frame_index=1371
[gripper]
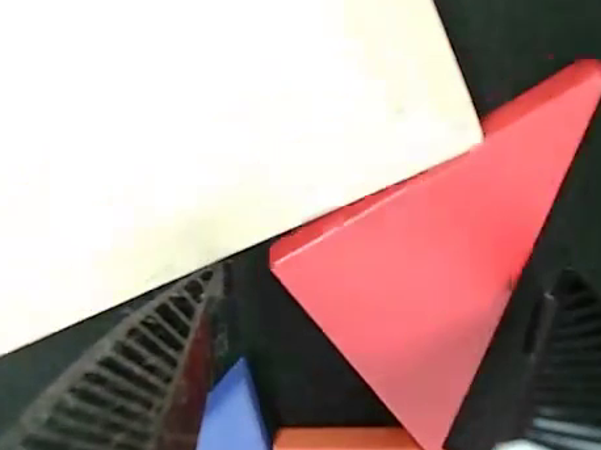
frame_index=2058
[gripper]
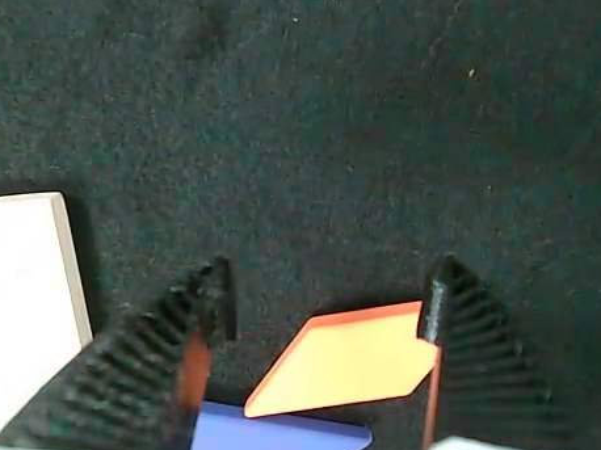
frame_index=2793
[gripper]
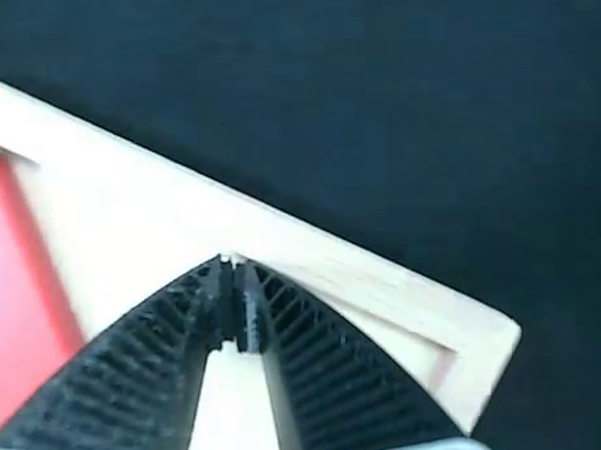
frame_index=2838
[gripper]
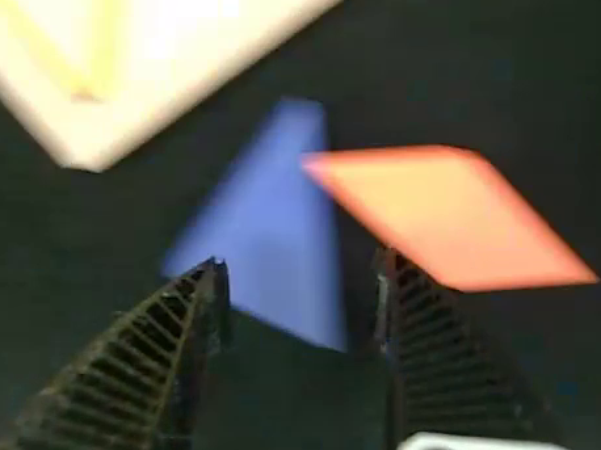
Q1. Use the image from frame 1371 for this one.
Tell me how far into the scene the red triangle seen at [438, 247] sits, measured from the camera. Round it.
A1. 13 centimetres

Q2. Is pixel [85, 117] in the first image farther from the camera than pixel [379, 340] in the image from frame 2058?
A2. No

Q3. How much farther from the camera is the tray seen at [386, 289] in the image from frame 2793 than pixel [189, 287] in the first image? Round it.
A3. 2 centimetres

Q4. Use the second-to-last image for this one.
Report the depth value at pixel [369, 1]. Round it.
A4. 14 centimetres

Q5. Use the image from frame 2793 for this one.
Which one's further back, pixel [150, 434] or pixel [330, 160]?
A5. Pixel [330, 160]

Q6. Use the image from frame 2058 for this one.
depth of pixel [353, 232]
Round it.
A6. 17 centimetres

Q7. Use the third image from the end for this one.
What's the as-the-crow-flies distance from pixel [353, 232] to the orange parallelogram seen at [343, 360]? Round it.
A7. 4 centimetres

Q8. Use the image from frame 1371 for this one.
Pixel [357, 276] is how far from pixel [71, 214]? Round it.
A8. 6 centimetres

